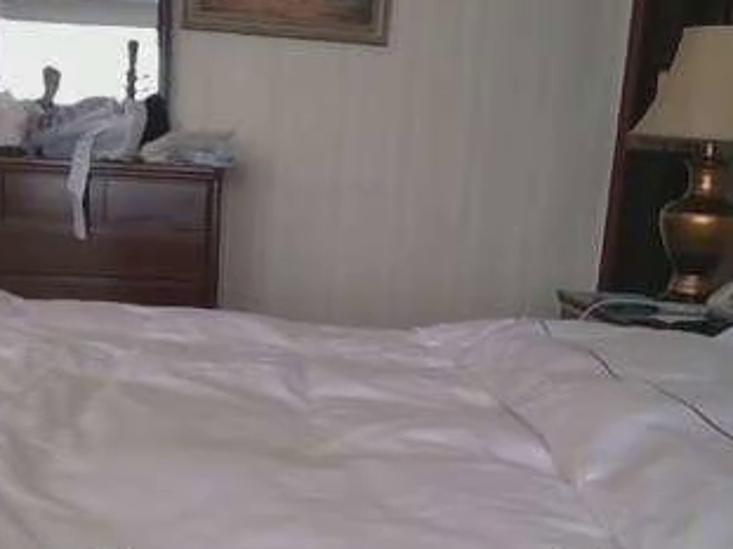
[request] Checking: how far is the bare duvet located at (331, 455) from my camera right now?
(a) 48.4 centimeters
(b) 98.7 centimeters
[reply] b
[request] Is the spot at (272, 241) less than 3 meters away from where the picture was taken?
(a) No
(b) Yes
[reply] a
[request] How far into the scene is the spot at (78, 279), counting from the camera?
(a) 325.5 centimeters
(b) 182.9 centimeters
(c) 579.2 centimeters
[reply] a
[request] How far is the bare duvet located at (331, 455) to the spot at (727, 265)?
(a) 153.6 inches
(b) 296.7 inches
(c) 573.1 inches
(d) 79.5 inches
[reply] d
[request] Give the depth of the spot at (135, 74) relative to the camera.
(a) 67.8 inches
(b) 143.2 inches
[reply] b
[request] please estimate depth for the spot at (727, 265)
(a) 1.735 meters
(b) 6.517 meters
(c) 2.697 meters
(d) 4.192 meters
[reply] c
